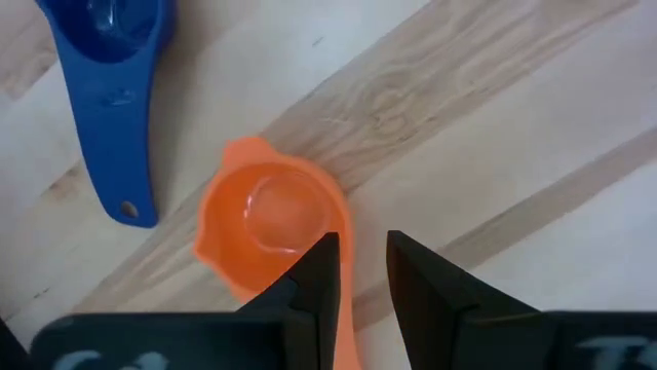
Input: Depth of the blue cup at (111,62) from the viewer? Use cm.
Output: Approx. 14.0 centimeters
Input: Give the depth of the orange measuring cup at (269,222) relative to the camera. Use cm.
Output: Approx. 15.5 centimeters
Input: Estimate, in the real 3D scene, the distance from the orange measuring cup at (269,222) to the blue cup at (111,62). Use cm.
Output: Approx. 9.6 centimeters
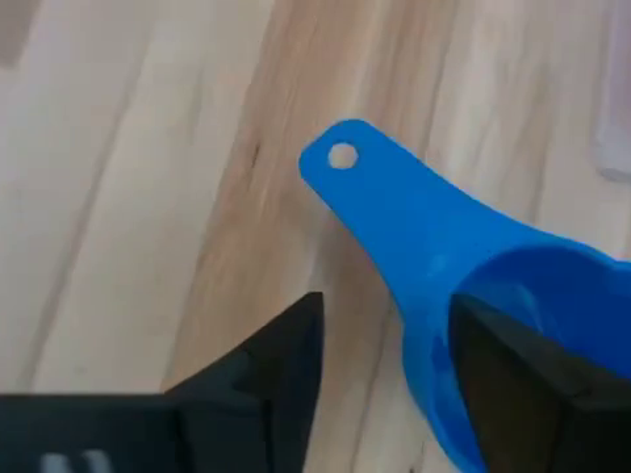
Input: Depth of point (358,255) from the viewer? Use cm.
Output: Approx. 17.2 centimeters
Input: Give the depth of point (130,368) relative to the camera. Use cm.
Output: Approx. 16.3 centimeters
Input: Estimate, in the real 3D scene, the distance from point (410,133) to point (130,368). Use cm.
Output: Approx. 14.5 centimeters
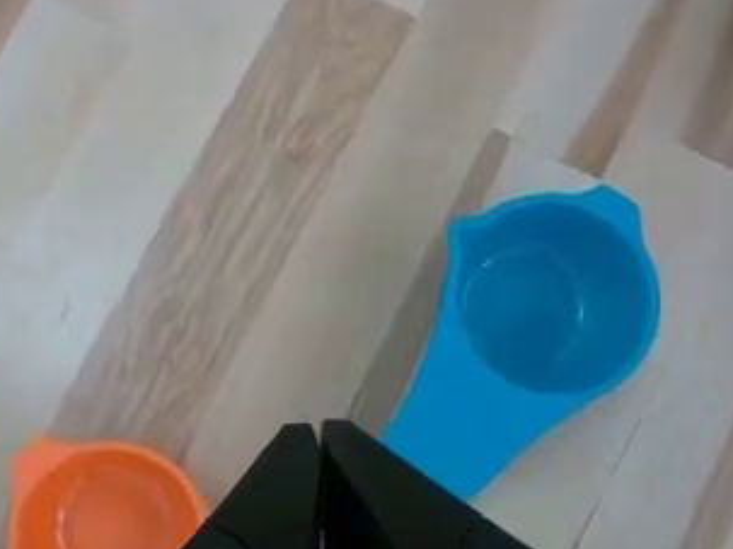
Input: Depth of the orange cup at (105,530) from the viewer? Use cm.
Output: Approx. 24.7 centimeters
Input: Give the depth of point (30,400) relative to the camera. Use cm.
Output: Approx. 26.3 centimeters
Input: Estimate, in the real 3D scene, the distance from point (30,400) to the orange cup at (105,530). Use cm.
Output: Approx. 5.5 centimeters
